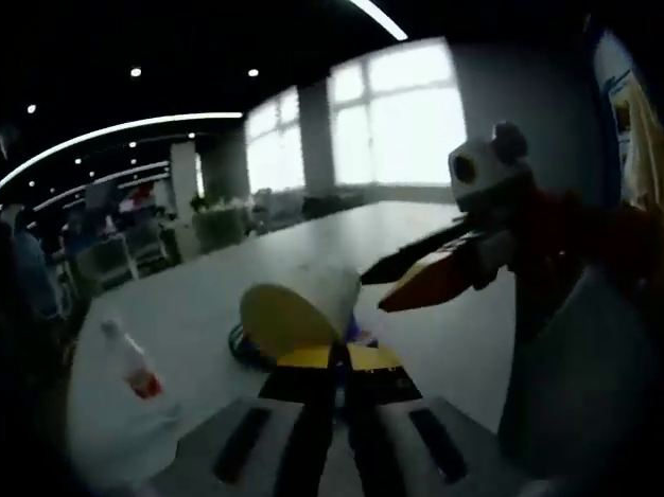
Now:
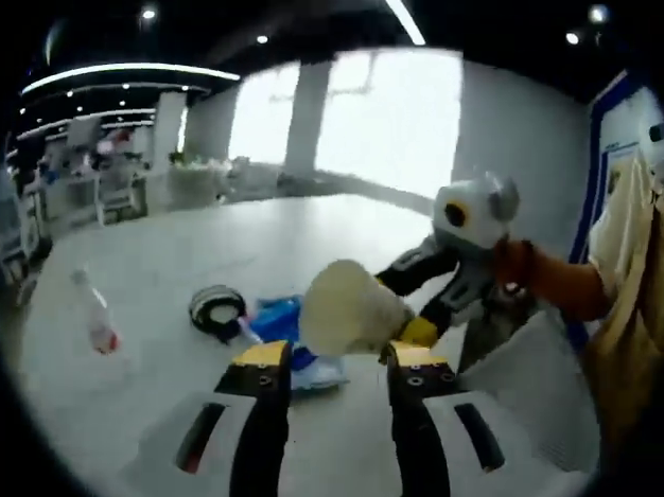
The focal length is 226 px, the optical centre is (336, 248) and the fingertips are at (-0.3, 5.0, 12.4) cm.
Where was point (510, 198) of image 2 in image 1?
[514, 140]
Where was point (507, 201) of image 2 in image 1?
[512, 145]
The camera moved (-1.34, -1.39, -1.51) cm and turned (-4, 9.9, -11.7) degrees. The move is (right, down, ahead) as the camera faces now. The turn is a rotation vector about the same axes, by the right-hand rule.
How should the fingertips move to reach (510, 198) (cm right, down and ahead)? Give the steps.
In image 1: (514, 140)
Lens distortion: too large to triangulate
Depth by eye ≈ 15.5 cm
Right of the camera ≈ 15.7 cm
Down from the camera ≈ -4.5 cm
From the fingertips = (right, down, depth) - fingertips = (15.7, -4.5, 15.5) - (-0.3, 5.0, 12.4) = (16.0, -9.5, 3.1) cm
Between the fingers? no
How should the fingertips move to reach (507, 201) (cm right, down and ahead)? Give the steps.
In image 1: (512, 145)
Lens distortion: too large to triangulate
Depth by eye ≈ 15.6 cm
Right of the camera ≈ 15.3 cm
Down from the camera ≈ -4.2 cm
From the fingertips = (right, down, depth) - fingertips = (15.3, -4.2, 15.6) - (-0.3, 5.0, 12.4) = (15.6, -9.2, 3.2) cm
Between the fingers? no
